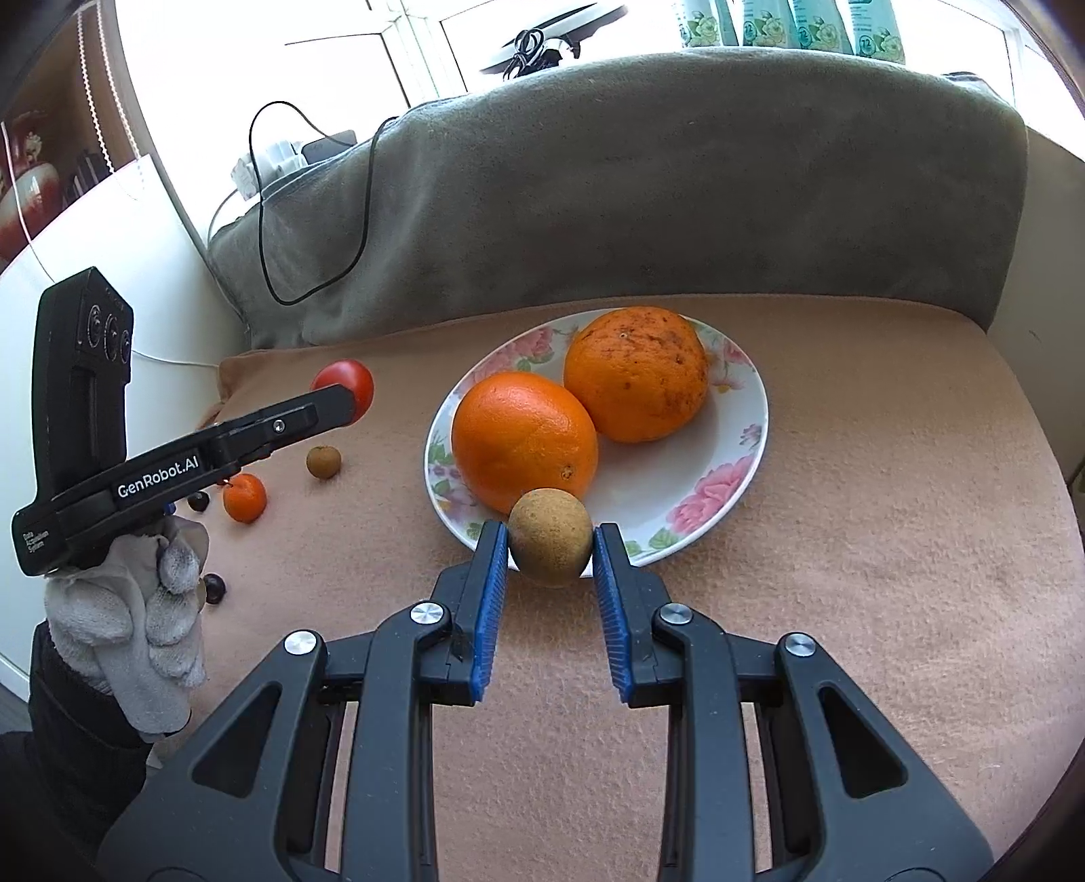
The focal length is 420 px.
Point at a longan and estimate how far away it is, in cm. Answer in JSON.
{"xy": [550, 545], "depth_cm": 11.2}
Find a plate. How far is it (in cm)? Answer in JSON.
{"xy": [712, 502], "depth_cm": 15.6}
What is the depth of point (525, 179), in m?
0.235
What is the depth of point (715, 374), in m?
0.209
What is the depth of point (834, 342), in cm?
21.7
